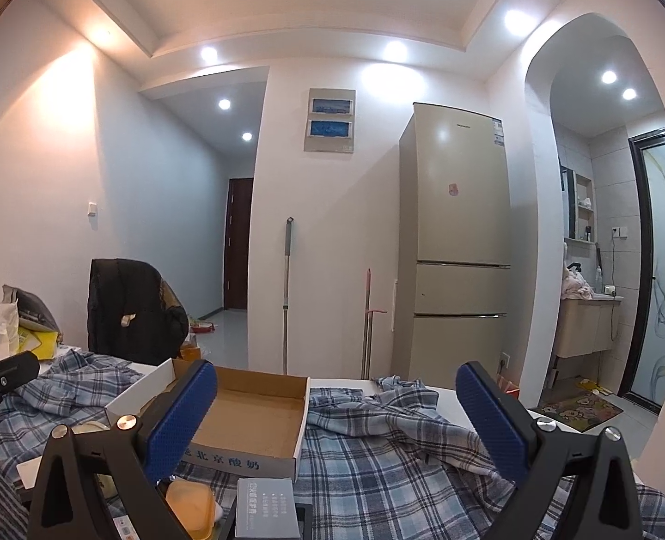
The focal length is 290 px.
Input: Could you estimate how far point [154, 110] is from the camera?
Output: ~2.05m
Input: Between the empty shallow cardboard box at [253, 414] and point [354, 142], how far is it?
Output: ~1.74m
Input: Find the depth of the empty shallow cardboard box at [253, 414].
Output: ~0.35m
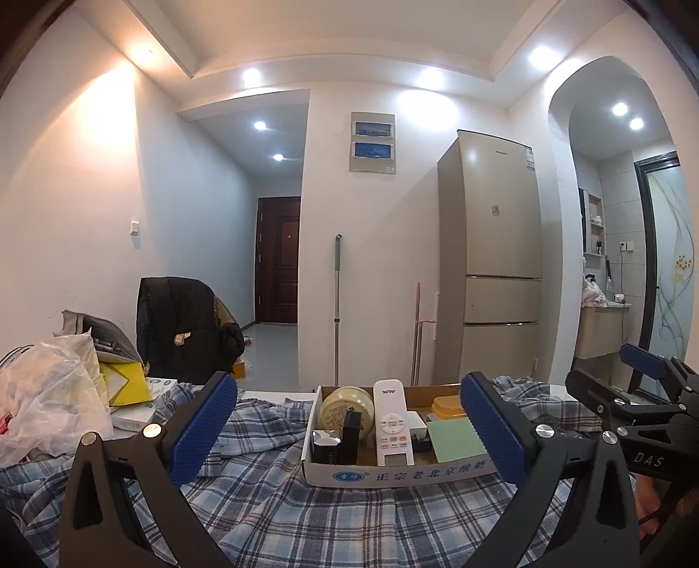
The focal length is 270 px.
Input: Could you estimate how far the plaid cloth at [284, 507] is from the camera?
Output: ~0.20m
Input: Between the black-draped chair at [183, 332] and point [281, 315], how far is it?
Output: ~3.15m
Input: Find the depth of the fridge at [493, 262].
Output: ~1.25m
